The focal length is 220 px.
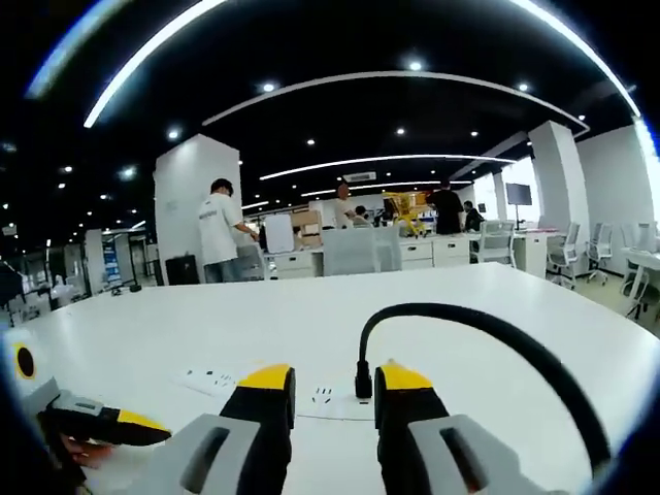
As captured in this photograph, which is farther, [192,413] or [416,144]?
[416,144]

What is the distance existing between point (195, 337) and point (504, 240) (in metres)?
2.514

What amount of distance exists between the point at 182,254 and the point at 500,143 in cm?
649.8

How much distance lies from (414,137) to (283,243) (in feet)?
11.798

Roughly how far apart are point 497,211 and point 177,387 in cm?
676.8

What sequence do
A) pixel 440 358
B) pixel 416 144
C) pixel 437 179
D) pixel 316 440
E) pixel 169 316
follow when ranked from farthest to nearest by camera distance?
1. pixel 437 179
2. pixel 416 144
3. pixel 169 316
4. pixel 440 358
5. pixel 316 440

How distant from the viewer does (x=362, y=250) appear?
1243 millimetres

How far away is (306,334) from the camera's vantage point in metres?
0.345

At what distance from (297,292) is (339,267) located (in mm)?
652

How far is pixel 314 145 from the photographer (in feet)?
13.335

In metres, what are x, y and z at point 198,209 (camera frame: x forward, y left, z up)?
(2.286, 1.677, 0.653)

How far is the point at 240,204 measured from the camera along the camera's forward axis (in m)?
3.256

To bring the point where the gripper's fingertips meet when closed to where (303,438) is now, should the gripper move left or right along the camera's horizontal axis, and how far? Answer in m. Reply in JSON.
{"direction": "left", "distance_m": 0.036}

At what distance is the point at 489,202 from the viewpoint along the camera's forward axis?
477.9 cm

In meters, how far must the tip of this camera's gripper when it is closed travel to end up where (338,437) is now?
0.089

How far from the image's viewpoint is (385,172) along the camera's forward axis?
16.524 feet

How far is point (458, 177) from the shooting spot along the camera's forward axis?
490.7 cm

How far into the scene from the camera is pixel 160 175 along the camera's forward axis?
7.396ft

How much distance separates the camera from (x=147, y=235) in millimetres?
2397

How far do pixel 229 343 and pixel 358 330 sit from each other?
0.218 metres

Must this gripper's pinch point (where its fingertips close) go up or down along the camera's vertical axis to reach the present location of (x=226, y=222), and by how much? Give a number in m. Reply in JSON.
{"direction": "up", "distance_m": 0.445}

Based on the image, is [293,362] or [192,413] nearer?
[192,413]

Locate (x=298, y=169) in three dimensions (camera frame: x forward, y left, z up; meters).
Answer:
(4.720, 0.812, 2.161)

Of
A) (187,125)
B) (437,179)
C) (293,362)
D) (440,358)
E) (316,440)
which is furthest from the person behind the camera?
(437,179)

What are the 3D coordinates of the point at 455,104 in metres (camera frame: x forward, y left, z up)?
(2.397, -1.953, 2.530)

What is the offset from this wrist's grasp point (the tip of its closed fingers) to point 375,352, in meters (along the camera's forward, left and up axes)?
(0.140, -0.045, -0.064)

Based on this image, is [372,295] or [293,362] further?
[372,295]
